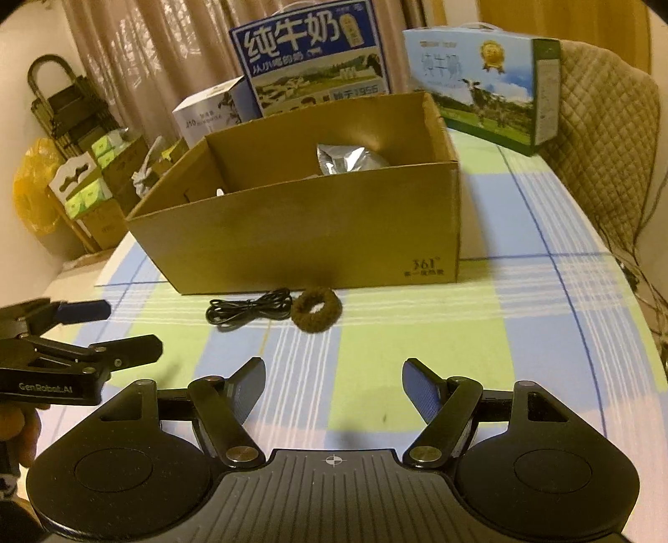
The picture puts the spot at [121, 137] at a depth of 44.8 in.
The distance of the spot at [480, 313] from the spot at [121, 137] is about 65.0 in.
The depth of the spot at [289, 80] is 16.0 in.
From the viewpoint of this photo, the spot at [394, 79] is 45.1 in away.
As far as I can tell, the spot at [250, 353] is 11.5 in from the camera.
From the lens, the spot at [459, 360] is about 9.2 in away.
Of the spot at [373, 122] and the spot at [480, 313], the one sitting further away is the spot at [373, 122].
